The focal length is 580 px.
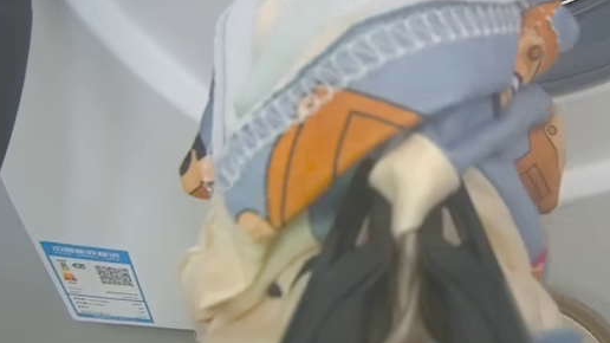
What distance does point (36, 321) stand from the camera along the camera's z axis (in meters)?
0.573

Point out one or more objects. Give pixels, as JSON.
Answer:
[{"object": "clothes", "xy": [385, 49]}]

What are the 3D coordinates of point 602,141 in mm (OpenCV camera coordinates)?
(184, -15, 340)

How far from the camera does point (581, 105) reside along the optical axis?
0.327 meters

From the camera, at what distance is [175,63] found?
13.39 inches

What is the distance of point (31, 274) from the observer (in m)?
0.605

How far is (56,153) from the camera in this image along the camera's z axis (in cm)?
39.5

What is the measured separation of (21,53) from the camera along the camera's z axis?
26.6 centimetres

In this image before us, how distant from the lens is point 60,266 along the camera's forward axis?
0.487m

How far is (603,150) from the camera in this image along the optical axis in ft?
1.128

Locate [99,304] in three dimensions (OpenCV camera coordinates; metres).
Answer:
(-0.156, 0.101, 0.517)
